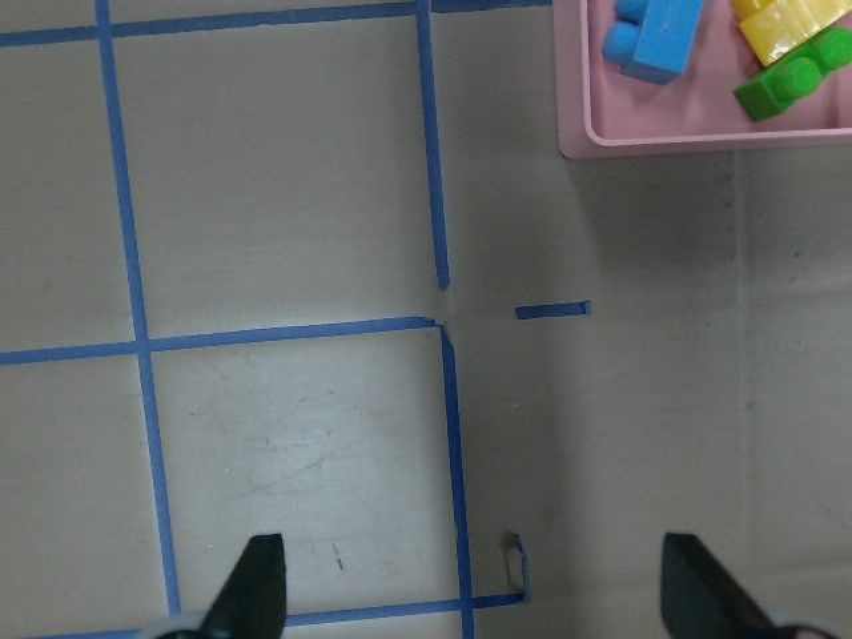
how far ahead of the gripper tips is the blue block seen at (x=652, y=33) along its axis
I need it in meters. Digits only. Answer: 0.310
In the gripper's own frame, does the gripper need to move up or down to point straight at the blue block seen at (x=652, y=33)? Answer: up
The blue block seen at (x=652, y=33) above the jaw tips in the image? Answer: yes
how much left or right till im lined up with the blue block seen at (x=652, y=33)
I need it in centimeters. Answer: 14.5 right
